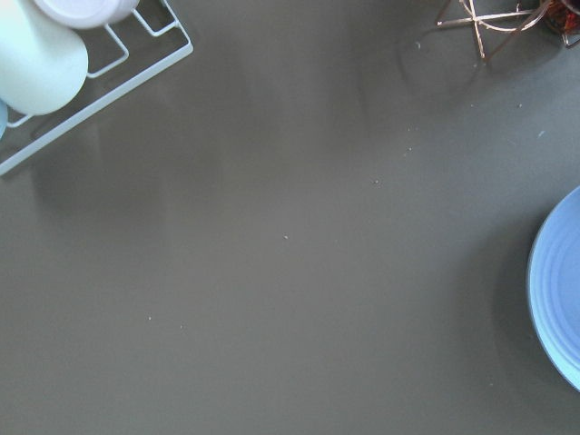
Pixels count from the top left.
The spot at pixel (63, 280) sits 0.39 meters from the camera.
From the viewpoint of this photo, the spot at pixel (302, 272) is 0.40 meters away.
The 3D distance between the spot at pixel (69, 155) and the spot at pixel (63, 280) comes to 0.12 meters.
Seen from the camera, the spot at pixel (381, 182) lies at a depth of 0.41 meters.
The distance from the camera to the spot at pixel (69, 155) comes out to 0.41 meters.
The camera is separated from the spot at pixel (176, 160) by 0.41 meters.
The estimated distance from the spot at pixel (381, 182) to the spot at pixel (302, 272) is 0.12 meters.
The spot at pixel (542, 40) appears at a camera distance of 0.43 meters.
